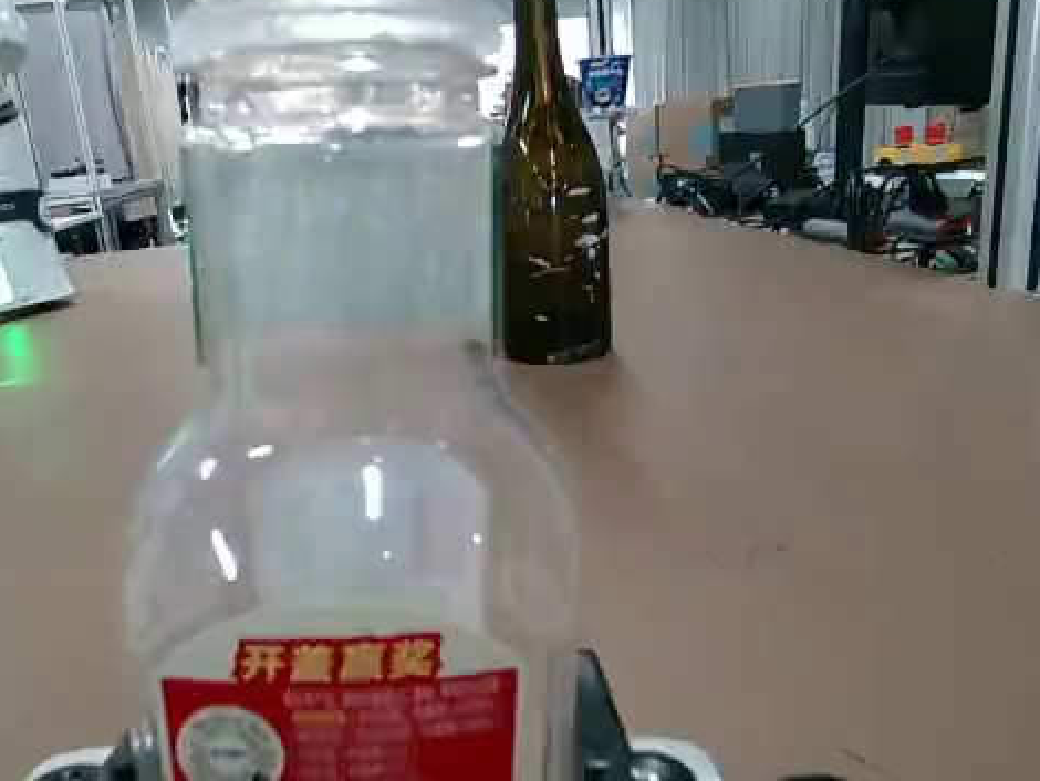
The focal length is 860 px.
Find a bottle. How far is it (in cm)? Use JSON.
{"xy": [556, 295], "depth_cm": 62.1}
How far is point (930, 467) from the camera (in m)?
0.404
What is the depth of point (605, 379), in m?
0.589
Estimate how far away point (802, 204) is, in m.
1.239
